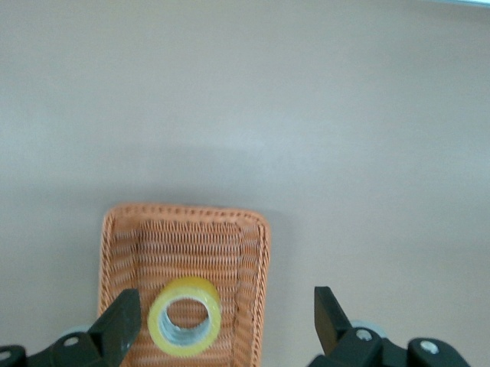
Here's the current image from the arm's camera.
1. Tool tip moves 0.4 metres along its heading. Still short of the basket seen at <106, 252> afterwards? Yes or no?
No.
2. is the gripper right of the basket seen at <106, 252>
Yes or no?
Yes.
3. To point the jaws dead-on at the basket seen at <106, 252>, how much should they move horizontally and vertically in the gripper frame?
Left: 0.188 metres, down: 0.067 metres.
